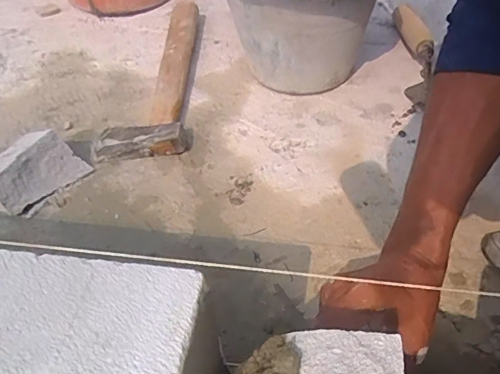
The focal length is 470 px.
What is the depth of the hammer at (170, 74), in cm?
66.4
